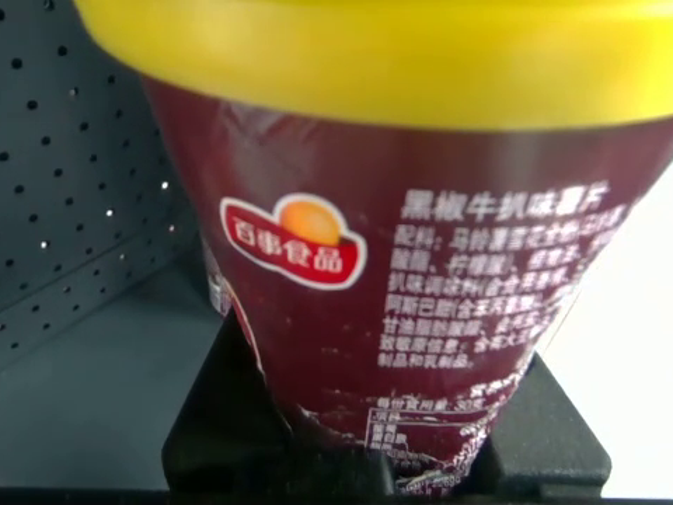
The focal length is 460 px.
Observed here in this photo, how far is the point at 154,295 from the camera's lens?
15.49 inches

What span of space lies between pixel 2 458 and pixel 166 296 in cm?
15.8

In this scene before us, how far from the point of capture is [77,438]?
0.305 meters

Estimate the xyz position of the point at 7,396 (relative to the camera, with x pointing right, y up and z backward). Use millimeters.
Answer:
(-227, -99, -313)

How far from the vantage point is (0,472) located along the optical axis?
0.281 meters

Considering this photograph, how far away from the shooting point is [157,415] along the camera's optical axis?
12.87 inches

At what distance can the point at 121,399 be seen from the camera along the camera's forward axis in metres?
0.329

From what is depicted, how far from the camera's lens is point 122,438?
31.1cm

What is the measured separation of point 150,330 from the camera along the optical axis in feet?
1.218

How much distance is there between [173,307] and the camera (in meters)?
0.389

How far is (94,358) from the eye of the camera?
34.5 centimetres

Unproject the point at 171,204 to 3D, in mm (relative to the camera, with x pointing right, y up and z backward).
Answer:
(-136, 40, -383)

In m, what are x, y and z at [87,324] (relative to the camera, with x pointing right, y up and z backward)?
(-0.196, -0.057, -0.362)
